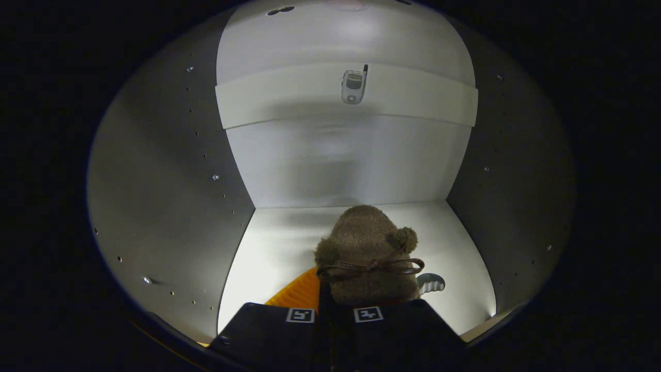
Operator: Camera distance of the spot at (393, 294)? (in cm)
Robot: 9.1 centimeters from the camera.
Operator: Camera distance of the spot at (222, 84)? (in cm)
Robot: 13.2 centimeters from the camera.
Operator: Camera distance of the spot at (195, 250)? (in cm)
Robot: 11.6 centimeters from the camera.
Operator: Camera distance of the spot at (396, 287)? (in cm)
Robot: 9.6 centimeters from the camera.
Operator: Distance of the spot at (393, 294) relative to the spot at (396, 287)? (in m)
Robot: It comes to 0.007 meters.
